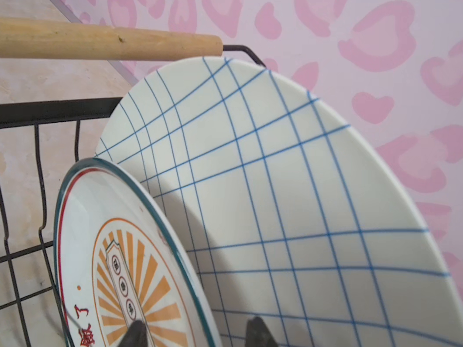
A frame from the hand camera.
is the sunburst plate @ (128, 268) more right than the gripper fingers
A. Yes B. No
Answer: B
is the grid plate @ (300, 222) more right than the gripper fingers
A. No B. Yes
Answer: B
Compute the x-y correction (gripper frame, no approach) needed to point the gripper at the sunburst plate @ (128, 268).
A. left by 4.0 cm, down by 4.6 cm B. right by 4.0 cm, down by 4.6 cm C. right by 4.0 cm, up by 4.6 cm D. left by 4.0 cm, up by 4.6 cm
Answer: A
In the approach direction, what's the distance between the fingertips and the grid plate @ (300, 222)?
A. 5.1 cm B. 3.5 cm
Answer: B
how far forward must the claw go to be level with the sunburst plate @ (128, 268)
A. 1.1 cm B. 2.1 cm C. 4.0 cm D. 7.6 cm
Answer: D
